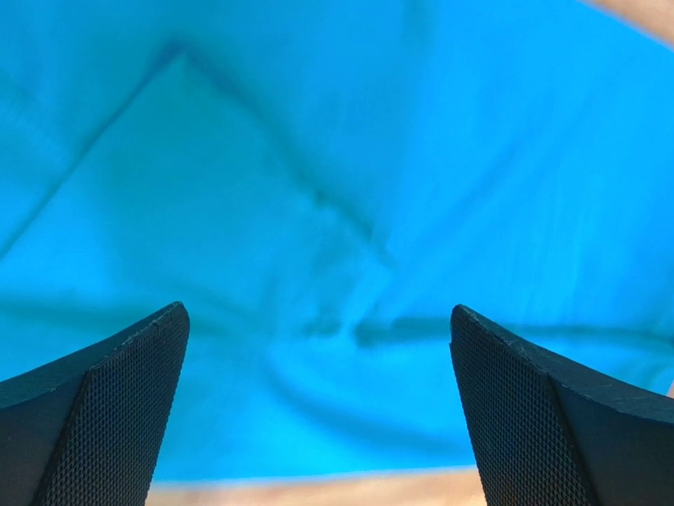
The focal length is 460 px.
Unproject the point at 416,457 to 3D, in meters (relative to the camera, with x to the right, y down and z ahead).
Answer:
(0.058, 0.149, 0.333)

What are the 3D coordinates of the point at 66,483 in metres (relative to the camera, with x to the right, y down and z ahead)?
(-0.047, 0.040, 0.077)

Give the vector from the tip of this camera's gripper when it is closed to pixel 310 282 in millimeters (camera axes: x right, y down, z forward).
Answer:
(-8, -5, 95)

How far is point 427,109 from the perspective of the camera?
0.238 metres

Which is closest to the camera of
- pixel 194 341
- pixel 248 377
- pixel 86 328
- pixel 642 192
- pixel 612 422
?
pixel 612 422

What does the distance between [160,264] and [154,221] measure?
0.068 feet

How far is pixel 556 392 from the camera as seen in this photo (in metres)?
0.084

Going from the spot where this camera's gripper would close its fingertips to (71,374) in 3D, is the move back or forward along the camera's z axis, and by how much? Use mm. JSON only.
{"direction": "back", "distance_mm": 63}

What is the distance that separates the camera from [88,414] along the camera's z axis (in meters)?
0.084

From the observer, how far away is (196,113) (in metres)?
0.192

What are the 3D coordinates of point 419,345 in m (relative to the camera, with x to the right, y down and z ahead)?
(0.052, 0.059, 0.293)

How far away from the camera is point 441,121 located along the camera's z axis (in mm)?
243

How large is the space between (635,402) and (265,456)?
0.241m

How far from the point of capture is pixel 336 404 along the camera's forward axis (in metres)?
0.282

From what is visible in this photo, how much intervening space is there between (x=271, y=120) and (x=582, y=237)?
237 mm

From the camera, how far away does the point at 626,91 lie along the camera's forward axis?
29.2cm

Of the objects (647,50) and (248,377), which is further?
(647,50)

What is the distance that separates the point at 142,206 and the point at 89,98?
1.86 inches

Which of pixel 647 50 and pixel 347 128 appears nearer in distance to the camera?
pixel 347 128

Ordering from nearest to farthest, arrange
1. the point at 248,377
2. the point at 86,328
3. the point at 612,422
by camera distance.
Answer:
the point at 612,422
the point at 86,328
the point at 248,377

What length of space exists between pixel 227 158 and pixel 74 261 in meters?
0.080

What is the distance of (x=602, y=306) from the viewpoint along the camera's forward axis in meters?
0.362

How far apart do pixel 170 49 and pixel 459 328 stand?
0.153 metres

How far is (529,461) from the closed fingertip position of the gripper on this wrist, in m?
0.075

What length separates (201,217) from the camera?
20.9 cm

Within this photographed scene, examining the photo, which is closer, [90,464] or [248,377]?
[90,464]

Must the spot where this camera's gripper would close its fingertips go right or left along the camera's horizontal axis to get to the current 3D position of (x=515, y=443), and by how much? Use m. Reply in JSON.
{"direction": "right", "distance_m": 0.046}
